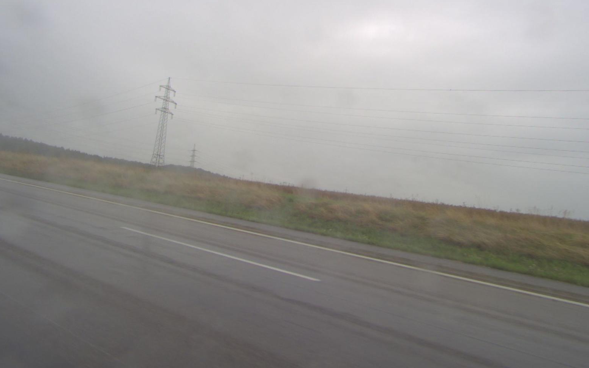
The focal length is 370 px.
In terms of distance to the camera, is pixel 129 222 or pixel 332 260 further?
pixel 129 222

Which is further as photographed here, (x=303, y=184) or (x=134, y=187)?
(x=303, y=184)

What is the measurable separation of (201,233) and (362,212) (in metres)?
10.5

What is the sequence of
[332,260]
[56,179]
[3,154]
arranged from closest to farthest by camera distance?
1. [332,260]
2. [3,154]
3. [56,179]

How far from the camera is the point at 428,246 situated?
49.7 ft

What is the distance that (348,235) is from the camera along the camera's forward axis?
1685 centimetres

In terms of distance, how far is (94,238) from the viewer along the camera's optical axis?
25.7 feet

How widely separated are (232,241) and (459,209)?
54.6 feet

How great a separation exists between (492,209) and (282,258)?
17498mm

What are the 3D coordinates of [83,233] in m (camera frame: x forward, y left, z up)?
(8.30, 4.55, -1.04)

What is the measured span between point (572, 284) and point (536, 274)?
3.10 ft

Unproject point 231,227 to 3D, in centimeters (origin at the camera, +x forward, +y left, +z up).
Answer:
(1324, 219, -149)

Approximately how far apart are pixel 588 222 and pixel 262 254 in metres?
18.9

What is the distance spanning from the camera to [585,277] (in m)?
11.2

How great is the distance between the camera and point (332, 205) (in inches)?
796

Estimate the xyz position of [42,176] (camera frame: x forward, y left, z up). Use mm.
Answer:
(29524, 19231, 498)

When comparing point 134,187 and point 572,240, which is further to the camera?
point 134,187

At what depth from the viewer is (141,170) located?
3274cm

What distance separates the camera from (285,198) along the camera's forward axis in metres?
21.9

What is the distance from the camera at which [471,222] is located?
52.8 feet

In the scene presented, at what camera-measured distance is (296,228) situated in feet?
52.4

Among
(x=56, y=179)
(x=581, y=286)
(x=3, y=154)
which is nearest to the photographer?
(x=581, y=286)

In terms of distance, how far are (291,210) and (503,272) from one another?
11205 millimetres
